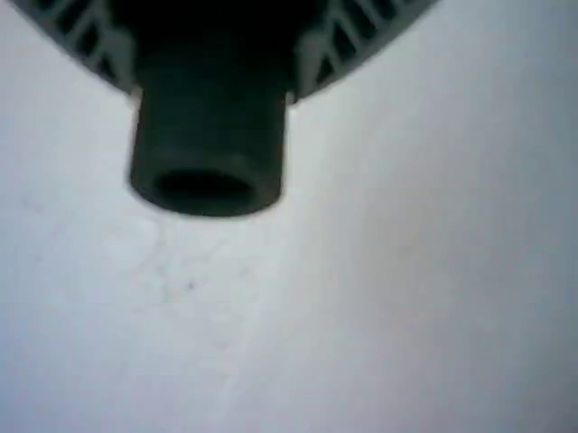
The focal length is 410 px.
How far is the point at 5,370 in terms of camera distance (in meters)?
0.217

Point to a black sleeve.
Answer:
(209, 148)
